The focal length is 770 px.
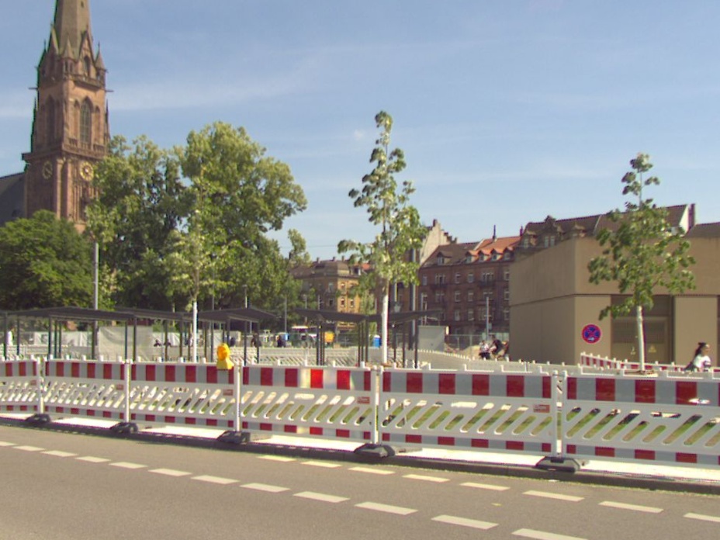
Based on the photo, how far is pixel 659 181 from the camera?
699 inches

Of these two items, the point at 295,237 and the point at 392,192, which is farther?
the point at 295,237

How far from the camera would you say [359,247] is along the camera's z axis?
14827 mm

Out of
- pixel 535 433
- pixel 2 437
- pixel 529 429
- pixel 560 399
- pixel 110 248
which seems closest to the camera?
pixel 560 399

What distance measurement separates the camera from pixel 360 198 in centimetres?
1517

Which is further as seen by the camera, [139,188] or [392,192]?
[139,188]

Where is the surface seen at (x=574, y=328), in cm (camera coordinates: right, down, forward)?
(634, 176, 2447)

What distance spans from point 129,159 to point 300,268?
19071mm

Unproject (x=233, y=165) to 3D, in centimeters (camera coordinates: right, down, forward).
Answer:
(-1132, -903, 6835)

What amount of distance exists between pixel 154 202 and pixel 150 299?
12.0 metres

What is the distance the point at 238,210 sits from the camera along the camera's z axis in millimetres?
68667

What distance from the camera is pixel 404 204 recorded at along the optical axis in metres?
15.1

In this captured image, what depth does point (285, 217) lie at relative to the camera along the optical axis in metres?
69.8

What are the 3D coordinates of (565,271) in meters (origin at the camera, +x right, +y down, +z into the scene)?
(6.28, 0.09, 25.41)

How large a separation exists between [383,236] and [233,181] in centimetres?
5263

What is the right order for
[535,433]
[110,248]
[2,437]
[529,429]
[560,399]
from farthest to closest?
1. [110,248]
2. [529,429]
3. [535,433]
4. [2,437]
5. [560,399]

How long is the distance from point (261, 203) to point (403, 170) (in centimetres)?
5220

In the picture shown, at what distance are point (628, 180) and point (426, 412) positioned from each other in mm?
7236

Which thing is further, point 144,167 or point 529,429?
point 144,167

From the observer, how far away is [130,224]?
224 feet

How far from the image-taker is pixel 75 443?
11.1 metres

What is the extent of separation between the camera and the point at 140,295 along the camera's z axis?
69906 mm

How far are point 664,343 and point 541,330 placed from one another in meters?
4.57
